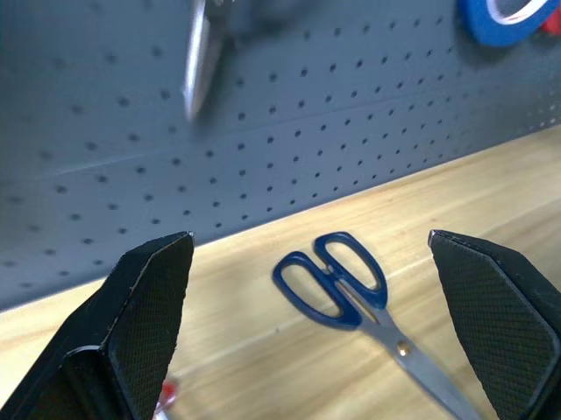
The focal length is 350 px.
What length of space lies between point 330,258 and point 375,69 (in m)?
0.162

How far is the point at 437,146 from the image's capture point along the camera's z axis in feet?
1.293

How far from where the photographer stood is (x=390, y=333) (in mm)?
239

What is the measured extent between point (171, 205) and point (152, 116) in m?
0.080

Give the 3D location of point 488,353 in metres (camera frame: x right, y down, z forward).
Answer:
(0.046, 0.031, 0.075)

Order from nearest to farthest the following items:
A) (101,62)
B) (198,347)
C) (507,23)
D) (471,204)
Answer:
(101,62) → (198,347) → (507,23) → (471,204)

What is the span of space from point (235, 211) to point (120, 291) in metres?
0.253

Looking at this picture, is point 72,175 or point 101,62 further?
point 72,175

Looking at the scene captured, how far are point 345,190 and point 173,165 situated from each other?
7.32 inches

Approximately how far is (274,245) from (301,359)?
0.333 ft

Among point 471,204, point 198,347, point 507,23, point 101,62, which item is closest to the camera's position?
point 101,62

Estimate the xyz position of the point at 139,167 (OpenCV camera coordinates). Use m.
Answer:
(-0.103, -0.033, 0.250)

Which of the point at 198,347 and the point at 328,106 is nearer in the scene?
the point at 198,347

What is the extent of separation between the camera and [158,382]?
0.244ft

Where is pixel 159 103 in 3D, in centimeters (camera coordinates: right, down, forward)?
(-8.0, -7.2, 22.5)

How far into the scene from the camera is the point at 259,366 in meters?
0.223

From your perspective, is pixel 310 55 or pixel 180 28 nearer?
pixel 180 28

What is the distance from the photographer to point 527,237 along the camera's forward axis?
319mm

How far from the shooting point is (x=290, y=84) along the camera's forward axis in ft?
0.843

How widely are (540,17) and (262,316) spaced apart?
1.122 feet

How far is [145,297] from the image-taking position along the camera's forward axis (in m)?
0.070

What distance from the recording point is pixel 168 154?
252mm

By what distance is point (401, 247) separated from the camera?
0.306 meters
